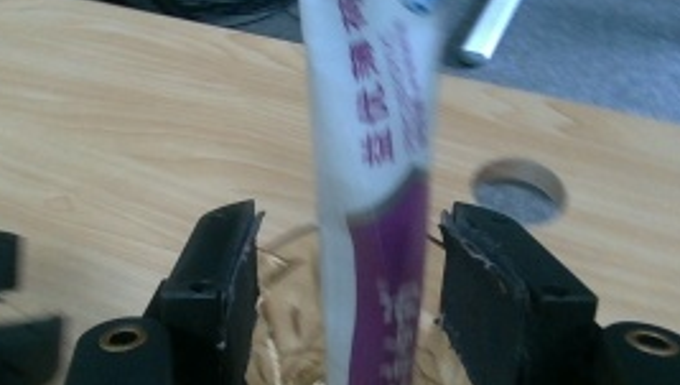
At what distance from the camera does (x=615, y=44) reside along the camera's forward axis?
139.5 cm

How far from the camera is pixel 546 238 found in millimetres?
293

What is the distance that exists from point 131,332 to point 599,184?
30.3 cm

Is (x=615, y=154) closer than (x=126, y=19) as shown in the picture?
Yes

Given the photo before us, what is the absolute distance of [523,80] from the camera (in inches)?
52.12

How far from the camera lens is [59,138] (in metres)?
0.357

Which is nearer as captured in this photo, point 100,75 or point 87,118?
point 87,118

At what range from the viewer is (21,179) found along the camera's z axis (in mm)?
334

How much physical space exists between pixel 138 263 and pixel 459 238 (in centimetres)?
23.6

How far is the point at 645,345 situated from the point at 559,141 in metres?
0.290

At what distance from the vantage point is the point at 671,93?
1270mm

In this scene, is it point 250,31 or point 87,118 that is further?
point 250,31

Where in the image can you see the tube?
[375, 174]

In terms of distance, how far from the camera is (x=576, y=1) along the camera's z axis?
1.521 m

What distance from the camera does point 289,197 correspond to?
317mm

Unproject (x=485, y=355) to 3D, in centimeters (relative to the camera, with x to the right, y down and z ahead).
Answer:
(2.2, 2.5, 8.4)

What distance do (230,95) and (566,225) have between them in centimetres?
22.7

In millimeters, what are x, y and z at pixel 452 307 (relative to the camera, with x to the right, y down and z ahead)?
(19, 20, 97)
